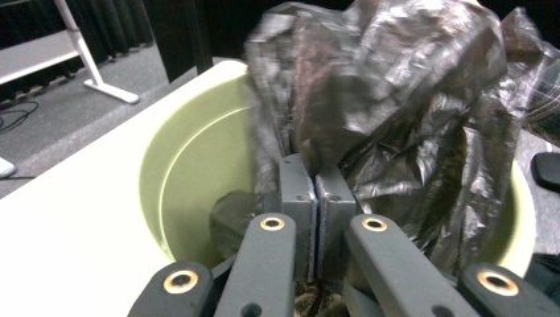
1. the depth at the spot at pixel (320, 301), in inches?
3.6
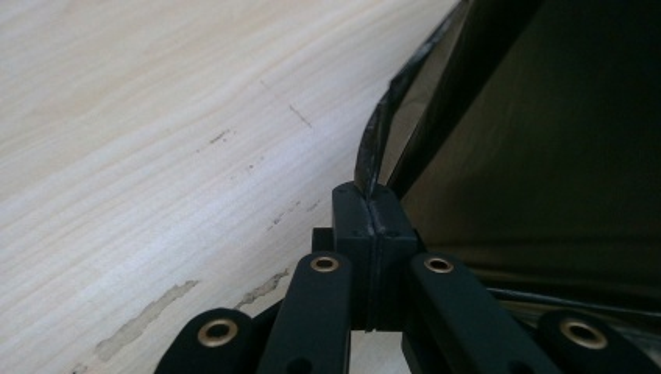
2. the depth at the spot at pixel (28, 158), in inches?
6.8
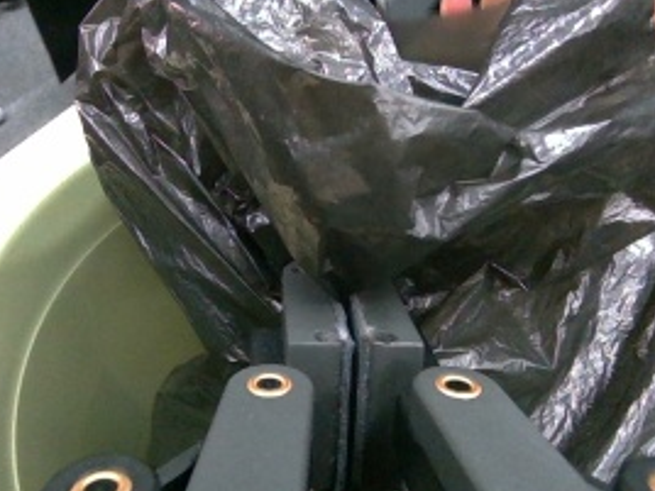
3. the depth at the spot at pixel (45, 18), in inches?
55.3
